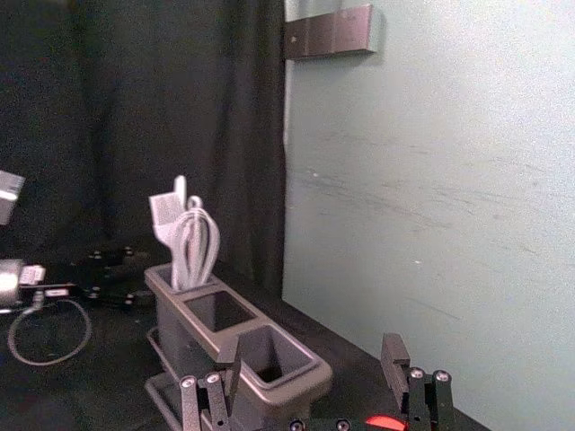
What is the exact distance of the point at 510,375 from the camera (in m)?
0.68

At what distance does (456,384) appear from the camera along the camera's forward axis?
76.4 cm

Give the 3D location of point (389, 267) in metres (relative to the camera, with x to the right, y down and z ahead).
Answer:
(0.244, 0.121, 0.843)

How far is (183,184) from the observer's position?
0.39m

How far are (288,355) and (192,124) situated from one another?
2.507 ft

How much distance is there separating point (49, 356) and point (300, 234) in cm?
69.9

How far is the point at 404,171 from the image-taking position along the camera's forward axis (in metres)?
0.77

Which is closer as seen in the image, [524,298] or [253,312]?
[253,312]

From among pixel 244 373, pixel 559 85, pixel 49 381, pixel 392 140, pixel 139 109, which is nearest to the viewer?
pixel 244 373

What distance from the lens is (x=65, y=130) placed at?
750mm

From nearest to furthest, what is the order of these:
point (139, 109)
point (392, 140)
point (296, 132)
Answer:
point (392, 140)
point (139, 109)
point (296, 132)

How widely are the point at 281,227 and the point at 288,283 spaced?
0.637ft

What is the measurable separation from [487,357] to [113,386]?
680mm

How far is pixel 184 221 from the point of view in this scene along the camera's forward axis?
344 millimetres

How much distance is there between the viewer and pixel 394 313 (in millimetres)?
854

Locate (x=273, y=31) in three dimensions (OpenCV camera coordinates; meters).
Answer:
(-0.034, -0.476, 0.907)

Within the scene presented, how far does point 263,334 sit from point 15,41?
2.439 feet

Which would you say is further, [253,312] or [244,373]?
[253,312]

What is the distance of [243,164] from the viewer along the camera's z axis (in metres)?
1.01

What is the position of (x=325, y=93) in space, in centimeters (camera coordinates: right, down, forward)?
(9.8, -31.1, 89.5)

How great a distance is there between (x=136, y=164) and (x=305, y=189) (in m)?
0.45

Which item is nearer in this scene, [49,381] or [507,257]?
[49,381]

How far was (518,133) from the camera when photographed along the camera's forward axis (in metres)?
0.61
